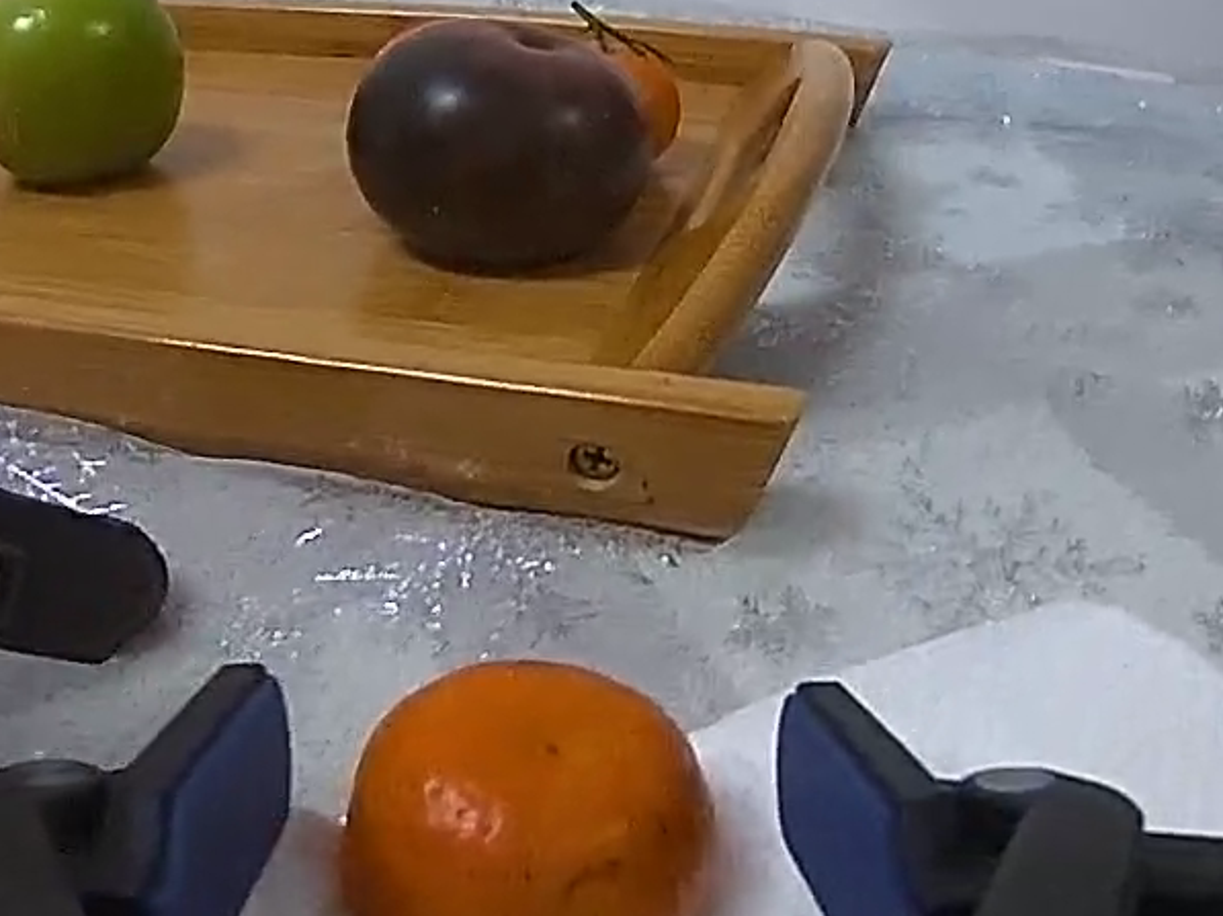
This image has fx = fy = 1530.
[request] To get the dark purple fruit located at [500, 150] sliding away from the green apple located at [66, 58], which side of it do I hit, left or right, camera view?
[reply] left
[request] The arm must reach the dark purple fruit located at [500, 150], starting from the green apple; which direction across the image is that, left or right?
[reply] right
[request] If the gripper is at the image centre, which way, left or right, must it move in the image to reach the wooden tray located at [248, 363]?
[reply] left
